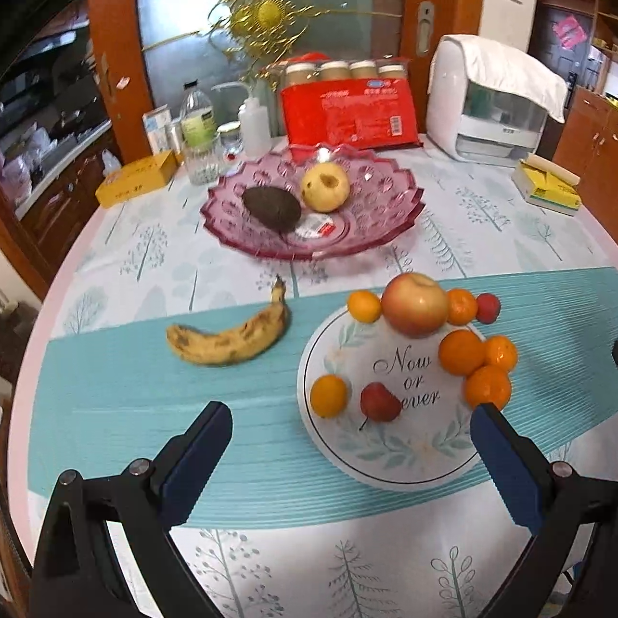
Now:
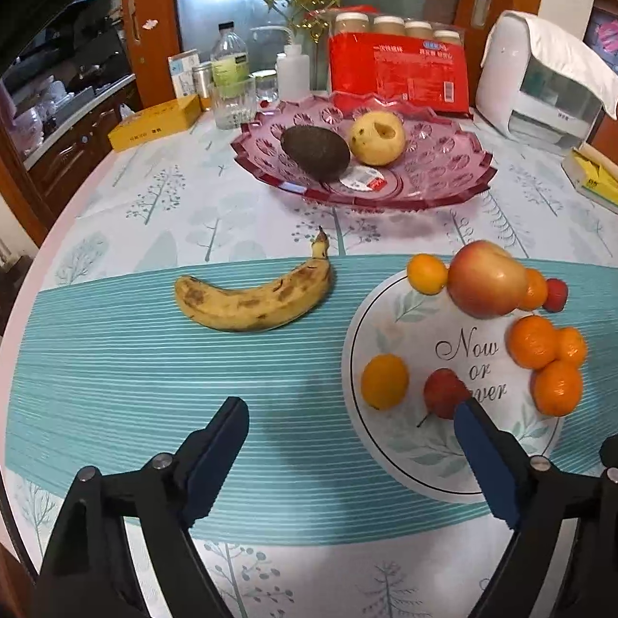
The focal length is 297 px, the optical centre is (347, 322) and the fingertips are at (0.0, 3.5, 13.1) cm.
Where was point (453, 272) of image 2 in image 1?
[383, 303]
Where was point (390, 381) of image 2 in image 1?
[331, 395]
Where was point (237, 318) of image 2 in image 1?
[214, 355]
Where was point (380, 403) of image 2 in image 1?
[324, 413]
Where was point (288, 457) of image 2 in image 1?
[258, 459]
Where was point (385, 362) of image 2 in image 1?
[327, 381]
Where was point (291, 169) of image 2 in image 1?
[253, 224]
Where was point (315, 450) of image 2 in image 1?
[278, 452]
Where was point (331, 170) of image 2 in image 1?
[287, 222]
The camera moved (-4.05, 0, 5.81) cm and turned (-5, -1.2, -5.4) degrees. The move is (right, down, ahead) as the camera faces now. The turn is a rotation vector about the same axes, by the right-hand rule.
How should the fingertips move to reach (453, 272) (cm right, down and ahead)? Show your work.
In image 1: (383, 303)
Lens distortion: too large to triangulate
Depth ≈ 21.9 cm
Right of the camera ≈ 8.2 cm
Down from the camera ≈ -3.9 cm
Offset = (right, down, depth) − fingertips = (8.2, -3.9, 21.9) − (0.0, 3.5, 13.1) = (8.2, -7.4, 8.8) cm
Between the fingers? no
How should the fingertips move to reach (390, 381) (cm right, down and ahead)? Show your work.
In image 1: (331, 395)
Lens distortion: small
Corrected for the turn = (331, 395) rotated by (5, 1.2, 5.4) degrees = (332, 367)
Parallax in x = 332 − 390 = -58 px
Pixels from centre = 332 − 347 = -15 px
Depth = (focal length × move right − pixels from centre × move ahead) / parallax = (297 × (-4.05) − (-15) × 5.81) / (-58) = (-1202.85 − (-87.15)) / (-58) = -1115.7 / (-58) = 19.2 cm
Right of the camera = (x − centre x) × depth / focal length = (390 − 347) × 19.2 / 297 = 2.8 cm
Down from the camera = (y − centre y) × depth / focal length = (381 − 322) × 19.2 / 297 = 3.8 cm
Offset = (right, down, depth) − fingertips = (2.8, 3.8, 19.2) − (0.0, 3.5, 13.1) = (2.8, 0.3, 6.1) cm
Between the fingers? no
